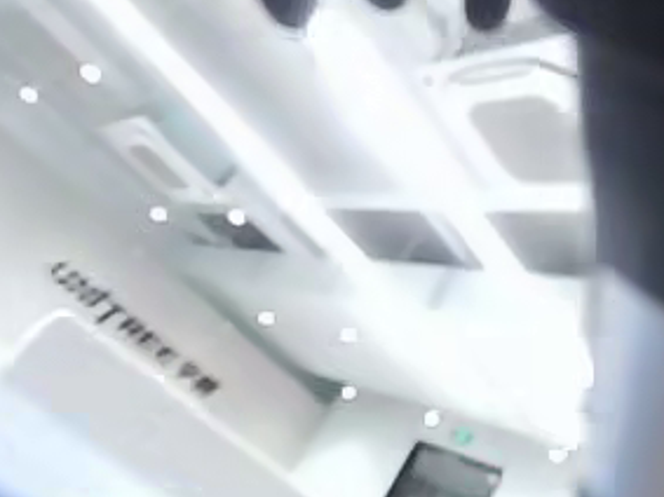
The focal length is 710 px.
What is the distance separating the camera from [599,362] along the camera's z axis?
6.4 cm

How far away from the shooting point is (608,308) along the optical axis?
0.058 meters

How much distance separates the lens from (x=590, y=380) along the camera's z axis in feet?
0.221

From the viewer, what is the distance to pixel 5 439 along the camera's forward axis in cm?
11.3

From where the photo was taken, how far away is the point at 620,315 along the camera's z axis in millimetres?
57

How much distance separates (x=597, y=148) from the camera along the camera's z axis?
0.053 meters

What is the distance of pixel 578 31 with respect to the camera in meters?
0.050
